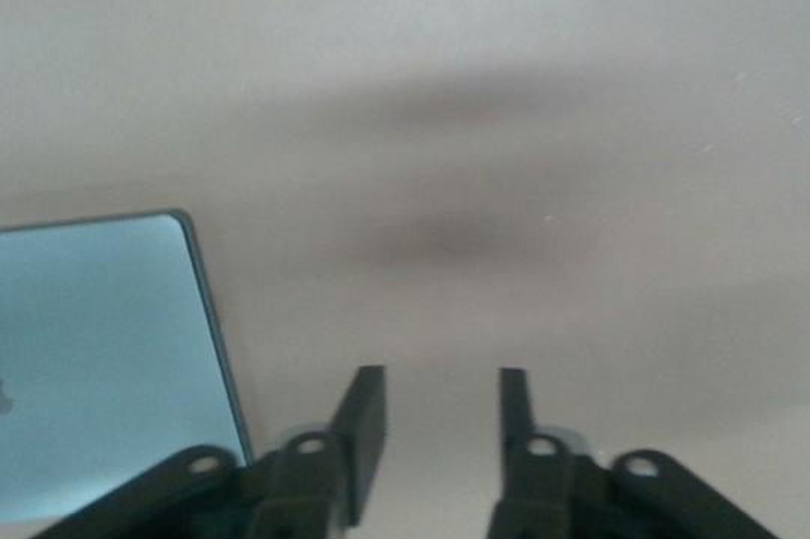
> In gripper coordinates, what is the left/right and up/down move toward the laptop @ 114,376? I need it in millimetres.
234 left, 89 down
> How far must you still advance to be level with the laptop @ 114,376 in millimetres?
214
